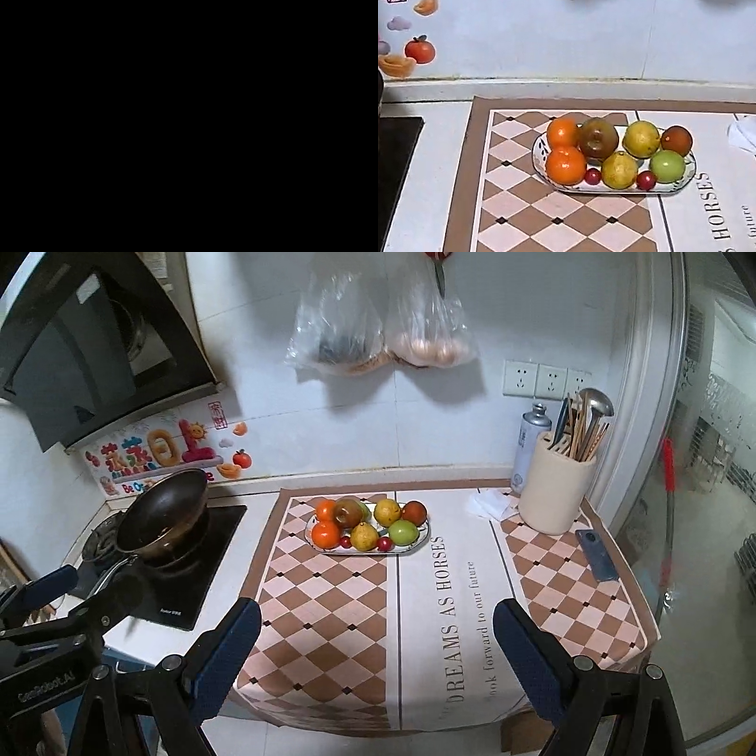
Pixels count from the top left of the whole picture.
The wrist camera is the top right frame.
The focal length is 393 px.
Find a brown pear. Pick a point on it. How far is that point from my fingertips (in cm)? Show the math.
Where the fingertips would meet: pixel (546, 249), depth ≈ 13.1 cm
Brown pear: pixel (597, 138), depth ≈ 58.3 cm
Forward = object depth - fingertip depth = 58.3 - 13.1 = 45.2 cm
Right of the fingertips ≈ 7.5 cm
Down from the fingertips ≈ -4.8 cm
Straight-line distance = sqrt(forward^2 + right^2 + down^2) = sqrt(45.2^2 + 7.5^2 + (-4.8)^2) = 46.1 cm
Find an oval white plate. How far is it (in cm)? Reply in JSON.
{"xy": [684, 178], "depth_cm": 61.3}
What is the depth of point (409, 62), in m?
0.741
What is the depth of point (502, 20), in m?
0.687
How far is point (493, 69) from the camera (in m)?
0.760
